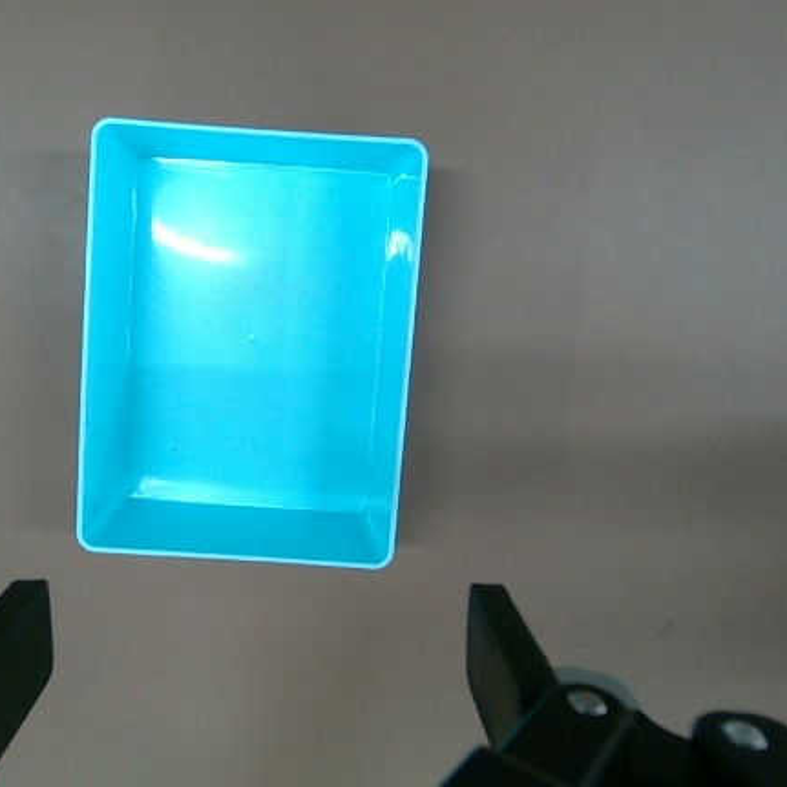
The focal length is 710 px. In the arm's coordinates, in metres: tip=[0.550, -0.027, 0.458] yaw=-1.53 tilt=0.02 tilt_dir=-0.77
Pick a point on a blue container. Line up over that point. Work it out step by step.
Blue container: at (106, 349)
Going straight down, the gripper lands at: (283, 390)
Offset right in the image ≈ -0.138 m
Offset up in the image ≈ 0.043 m
Image right, in the arm's axes = (cos(yaw), sin(yaw)) = (cos(-1.53), sin(-1.53)) = (0.041, -0.999)
Image up, in the arm's axes = (-sin(yaw), cos(yaw)) = (0.999, 0.041)
Move = offset right * image right + offset up * image up = -0.138 * (0.041, -0.999) + 0.043 * (0.999, 0.041) = (0.037, 0.140) m
Target = tip + move = (0.550, -0.027) + (0.037, 0.140) = (0.587, 0.113) m
Length of the move = sqrt(0.037^2 + 0.140^2) = 0.145 m
Already lined up (within 0.02 m)? 0.145 >= 0.02, so no
